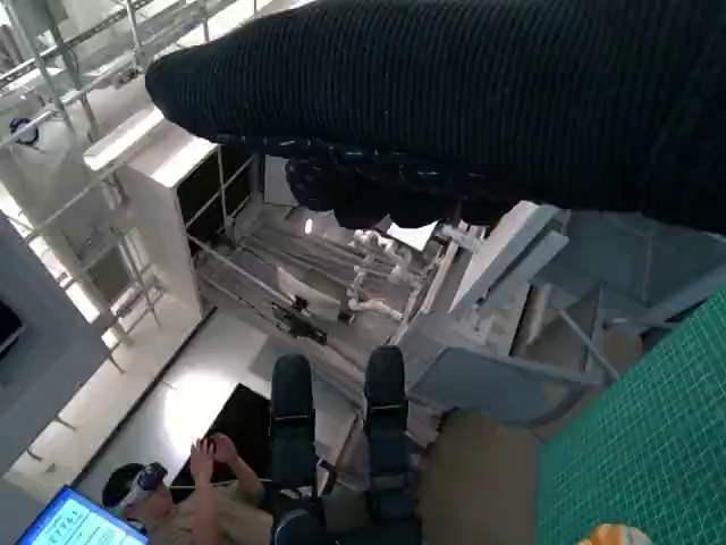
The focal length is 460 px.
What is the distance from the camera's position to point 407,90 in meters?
0.07

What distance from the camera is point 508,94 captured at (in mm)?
61

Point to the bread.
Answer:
[613, 534]

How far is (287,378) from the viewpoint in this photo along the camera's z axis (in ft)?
0.60

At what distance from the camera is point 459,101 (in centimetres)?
6.3

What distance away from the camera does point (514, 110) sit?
2.41 inches
